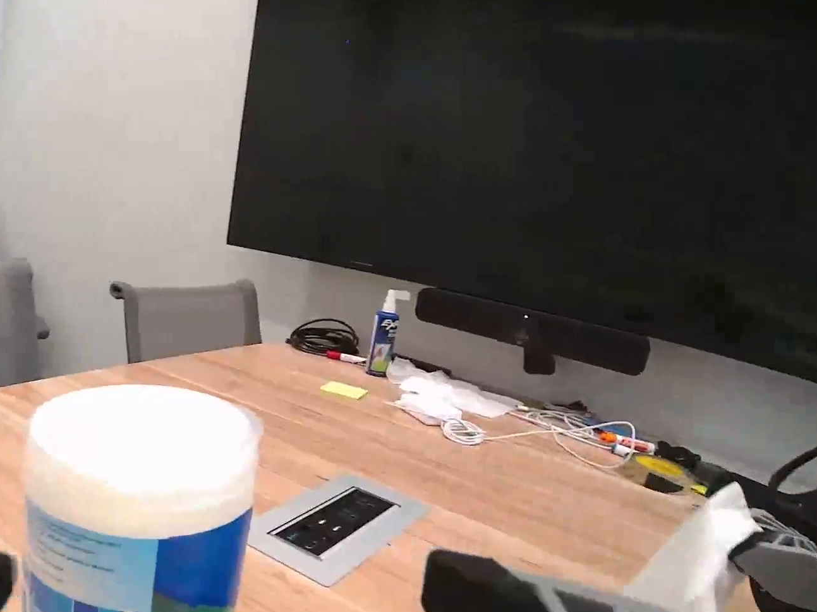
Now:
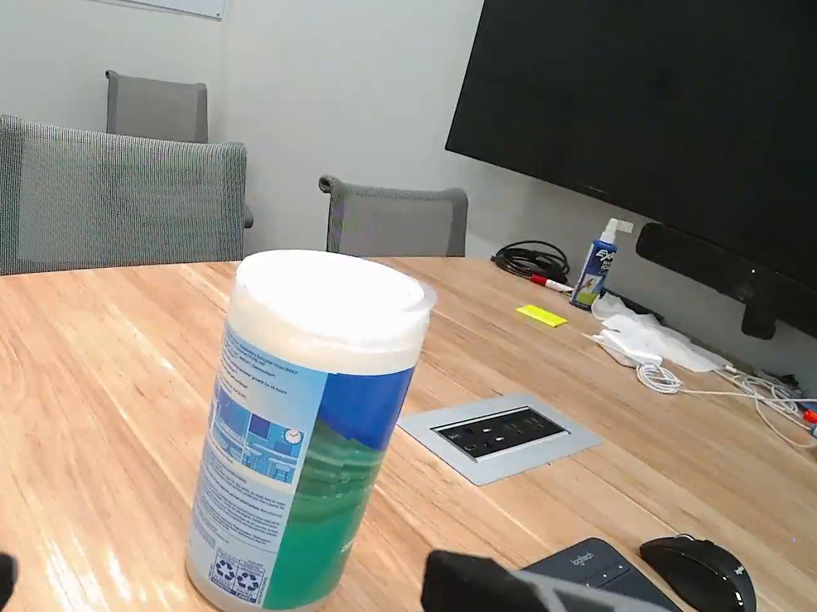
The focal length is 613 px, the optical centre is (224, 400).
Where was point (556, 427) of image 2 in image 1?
[386, 503]
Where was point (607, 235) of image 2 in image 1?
[388, 306]
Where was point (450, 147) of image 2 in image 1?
[232, 241]
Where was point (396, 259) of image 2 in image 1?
[200, 356]
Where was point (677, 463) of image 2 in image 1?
[503, 513]
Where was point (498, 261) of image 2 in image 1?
[293, 342]
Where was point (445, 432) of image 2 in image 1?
[283, 534]
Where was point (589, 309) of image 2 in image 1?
[385, 375]
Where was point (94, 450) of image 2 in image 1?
out of view
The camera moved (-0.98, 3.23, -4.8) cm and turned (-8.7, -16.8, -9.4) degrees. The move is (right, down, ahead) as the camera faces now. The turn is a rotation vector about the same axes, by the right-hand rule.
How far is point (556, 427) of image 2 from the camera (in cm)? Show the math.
Match in image 1: (386, 503)
Lens distortion: too large to triangulate
Depth by eye ≈ 70.4 cm
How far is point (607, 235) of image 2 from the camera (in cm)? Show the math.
Match in image 1: (388, 306)
Lens distortion: too large to triangulate
Depth by eye ≈ 114.7 cm
